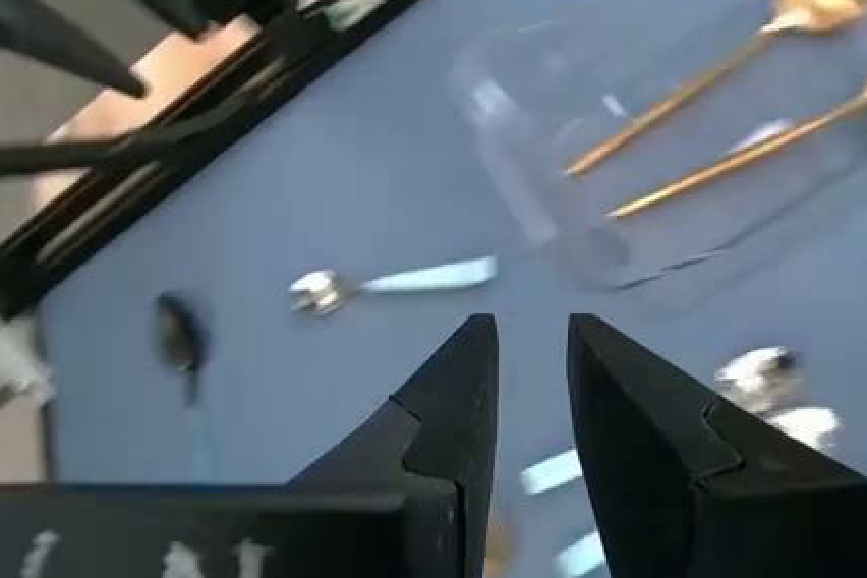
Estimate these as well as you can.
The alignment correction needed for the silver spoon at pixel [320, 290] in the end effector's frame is 0.128 metres to the left and 0.150 metres down.
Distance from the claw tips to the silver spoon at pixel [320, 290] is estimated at 0.390 metres.
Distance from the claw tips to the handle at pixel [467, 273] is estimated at 0.325 metres.
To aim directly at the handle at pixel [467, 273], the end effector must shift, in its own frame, down.
